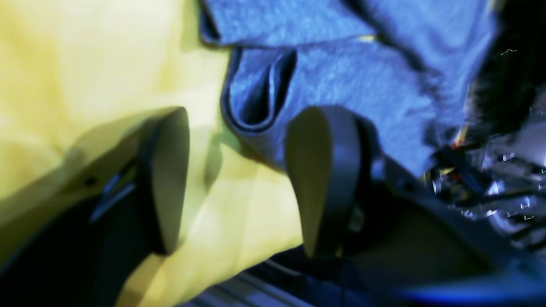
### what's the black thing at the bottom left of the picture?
one of the gripper's fingers

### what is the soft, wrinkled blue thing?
some kind of fabric, maybe a garment

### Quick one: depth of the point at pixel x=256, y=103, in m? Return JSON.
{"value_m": 0.141}

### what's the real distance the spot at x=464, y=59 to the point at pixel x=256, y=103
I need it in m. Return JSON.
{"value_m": 0.481}

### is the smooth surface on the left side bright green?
no, it's yellow

